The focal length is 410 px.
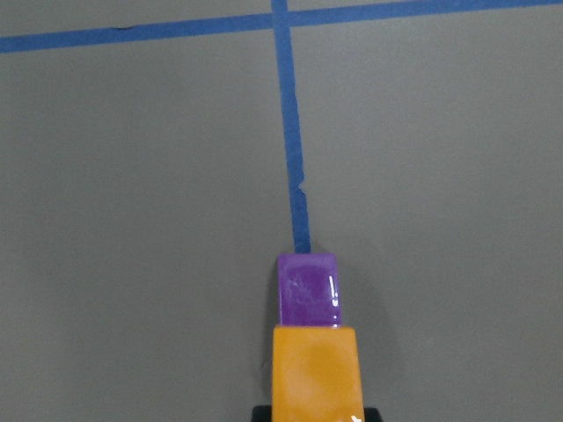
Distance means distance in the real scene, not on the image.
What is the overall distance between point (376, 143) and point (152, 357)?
0.180 metres

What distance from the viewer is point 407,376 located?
232 mm

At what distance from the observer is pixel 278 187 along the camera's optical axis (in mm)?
241

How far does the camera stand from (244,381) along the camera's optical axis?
9.08 inches

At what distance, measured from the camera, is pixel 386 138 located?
0.800 feet

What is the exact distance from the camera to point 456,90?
0.247 metres

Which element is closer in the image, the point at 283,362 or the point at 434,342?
the point at 283,362

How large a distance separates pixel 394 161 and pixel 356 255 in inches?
2.38

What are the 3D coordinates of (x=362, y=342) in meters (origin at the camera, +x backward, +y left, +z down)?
(-0.233, -0.046, 0.076)

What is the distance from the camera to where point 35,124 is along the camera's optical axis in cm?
24.2

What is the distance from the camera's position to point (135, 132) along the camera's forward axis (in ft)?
0.796

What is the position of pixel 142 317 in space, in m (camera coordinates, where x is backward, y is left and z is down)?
(-0.233, 0.081, 0.062)

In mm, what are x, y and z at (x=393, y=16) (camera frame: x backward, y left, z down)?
(-250, -68, -119)

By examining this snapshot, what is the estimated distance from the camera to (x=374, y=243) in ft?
0.782

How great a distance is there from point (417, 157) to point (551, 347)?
0.134 m

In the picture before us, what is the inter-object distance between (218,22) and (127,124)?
83 millimetres

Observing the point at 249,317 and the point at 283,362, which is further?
the point at 249,317

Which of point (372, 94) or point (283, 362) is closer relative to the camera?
point (283, 362)

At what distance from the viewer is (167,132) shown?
0.243 metres

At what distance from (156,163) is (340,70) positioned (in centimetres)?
12.4

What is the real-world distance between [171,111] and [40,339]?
0.499 ft
